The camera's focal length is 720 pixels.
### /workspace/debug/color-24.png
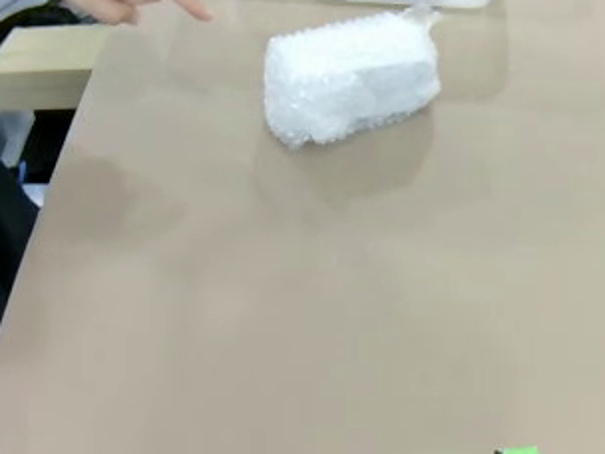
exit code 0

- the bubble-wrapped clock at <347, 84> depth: 23.2in
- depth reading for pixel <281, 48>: 23.8in
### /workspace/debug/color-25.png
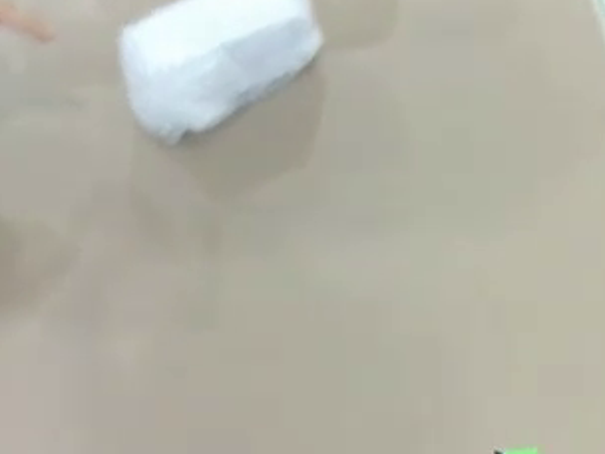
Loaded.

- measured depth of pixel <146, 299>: 20.6in
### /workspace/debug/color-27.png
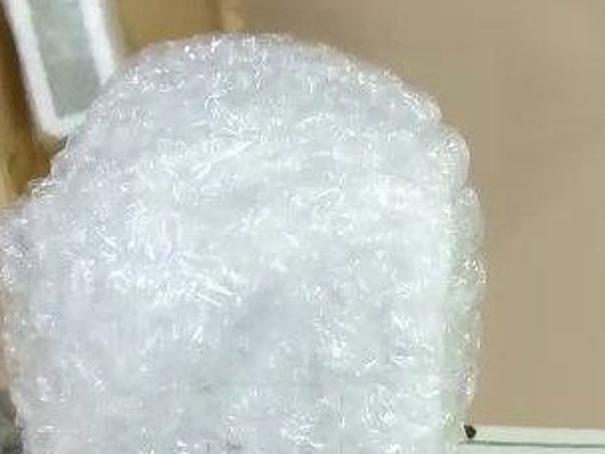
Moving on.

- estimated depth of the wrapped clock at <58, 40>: 20.6in
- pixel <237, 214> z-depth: 4.4in
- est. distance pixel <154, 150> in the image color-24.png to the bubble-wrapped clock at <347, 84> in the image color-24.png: 7.4in
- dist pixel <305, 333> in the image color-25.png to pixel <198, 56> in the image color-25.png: 8.4in
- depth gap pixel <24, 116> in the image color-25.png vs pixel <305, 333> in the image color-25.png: 3.8in
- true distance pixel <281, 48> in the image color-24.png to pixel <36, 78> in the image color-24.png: 49.6in
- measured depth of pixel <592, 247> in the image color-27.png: 26.2in
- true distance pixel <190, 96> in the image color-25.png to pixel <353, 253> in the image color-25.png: 6.5in
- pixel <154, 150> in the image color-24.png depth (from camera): 25.6in
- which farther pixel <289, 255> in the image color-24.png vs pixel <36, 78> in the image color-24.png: pixel <36, 78> in the image color-24.png
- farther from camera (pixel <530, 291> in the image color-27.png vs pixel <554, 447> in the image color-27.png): pixel <554, 447> in the image color-27.png
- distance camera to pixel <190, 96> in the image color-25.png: 20.6in
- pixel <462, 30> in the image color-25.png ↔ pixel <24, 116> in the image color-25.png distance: 15.2in
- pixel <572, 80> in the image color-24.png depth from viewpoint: 26.8in
